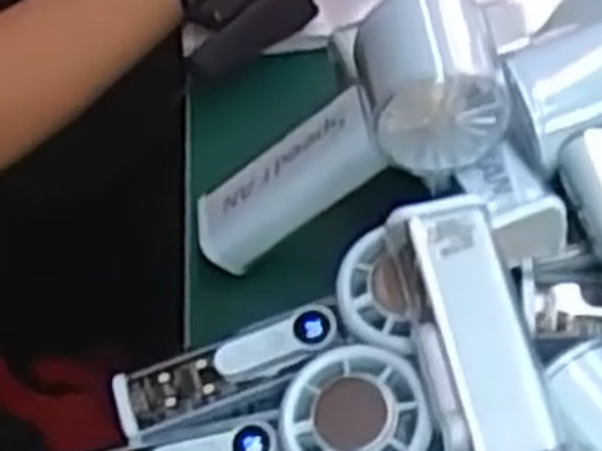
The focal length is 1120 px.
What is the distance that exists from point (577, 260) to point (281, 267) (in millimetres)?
129

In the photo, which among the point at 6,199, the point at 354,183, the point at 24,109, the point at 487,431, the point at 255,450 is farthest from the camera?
the point at 6,199

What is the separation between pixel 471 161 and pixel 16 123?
0.778ft

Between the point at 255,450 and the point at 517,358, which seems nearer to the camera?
the point at 517,358

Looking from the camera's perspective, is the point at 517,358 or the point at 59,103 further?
the point at 59,103

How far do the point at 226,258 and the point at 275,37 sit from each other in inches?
5.38

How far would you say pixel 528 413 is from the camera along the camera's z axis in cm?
38.5

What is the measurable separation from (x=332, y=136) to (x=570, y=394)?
0.143 m

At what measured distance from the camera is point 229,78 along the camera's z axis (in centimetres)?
58.7

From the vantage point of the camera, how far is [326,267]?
49.8 cm

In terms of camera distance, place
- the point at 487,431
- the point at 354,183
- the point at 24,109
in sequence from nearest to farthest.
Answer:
the point at 487,431 < the point at 354,183 < the point at 24,109

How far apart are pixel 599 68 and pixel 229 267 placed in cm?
18.3

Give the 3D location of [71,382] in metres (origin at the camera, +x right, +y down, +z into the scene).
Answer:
(-0.160, 0.110, 0.792)

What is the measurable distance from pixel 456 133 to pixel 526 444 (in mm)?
134

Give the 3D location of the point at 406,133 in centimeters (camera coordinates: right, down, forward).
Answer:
(4.3, -3.7, 45.3)

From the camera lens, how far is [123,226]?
0.754 meters

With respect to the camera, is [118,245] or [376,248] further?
[118,245]

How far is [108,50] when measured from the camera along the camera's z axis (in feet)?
1.848

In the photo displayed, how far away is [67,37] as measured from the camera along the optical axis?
556mm

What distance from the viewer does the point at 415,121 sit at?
1.439 ft

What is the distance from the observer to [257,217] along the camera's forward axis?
0.496 meters

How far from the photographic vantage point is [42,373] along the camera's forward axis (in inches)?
31.44

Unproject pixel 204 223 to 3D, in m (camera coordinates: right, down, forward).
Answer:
(-0.043, -0.001, 0.506)
